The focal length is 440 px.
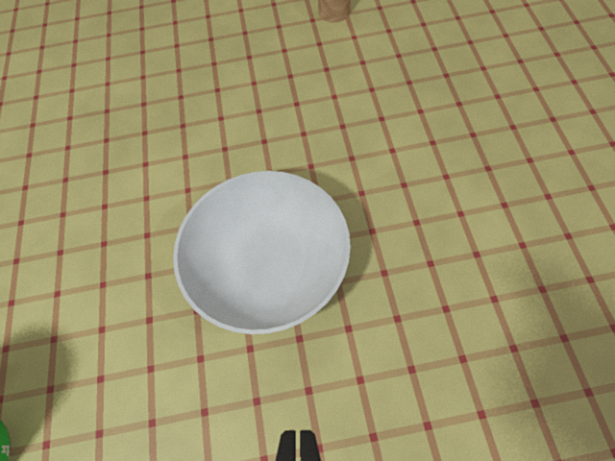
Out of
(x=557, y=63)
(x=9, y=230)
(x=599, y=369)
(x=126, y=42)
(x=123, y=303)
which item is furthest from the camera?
(x=126, y=42)

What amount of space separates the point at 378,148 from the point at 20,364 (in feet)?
1.171

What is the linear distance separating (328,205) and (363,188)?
2.26 inches

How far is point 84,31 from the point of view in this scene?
20.71 inches

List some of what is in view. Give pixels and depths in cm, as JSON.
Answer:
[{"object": "bowl", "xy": [261, 253], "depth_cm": 37.9}]

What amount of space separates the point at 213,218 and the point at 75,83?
0.258 metres

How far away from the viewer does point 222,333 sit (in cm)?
35.4

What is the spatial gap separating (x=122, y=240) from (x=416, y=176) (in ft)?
0.895

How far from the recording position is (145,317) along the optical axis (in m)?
0.364

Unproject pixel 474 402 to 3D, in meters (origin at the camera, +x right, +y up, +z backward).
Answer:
(0.120, -0.124, -0.319)

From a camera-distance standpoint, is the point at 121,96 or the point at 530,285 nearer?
the point at 530,285

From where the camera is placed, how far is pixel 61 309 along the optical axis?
37.2cm

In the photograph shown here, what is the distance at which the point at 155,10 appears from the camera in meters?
0.534

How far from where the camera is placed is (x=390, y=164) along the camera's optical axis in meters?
0.414

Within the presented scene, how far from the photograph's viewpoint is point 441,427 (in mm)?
314

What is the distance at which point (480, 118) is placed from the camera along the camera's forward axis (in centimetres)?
43.1

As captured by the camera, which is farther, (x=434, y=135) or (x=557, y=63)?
(x=557, y=63)

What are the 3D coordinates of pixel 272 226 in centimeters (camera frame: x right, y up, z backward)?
(-3.1, 0.4, -38.9)
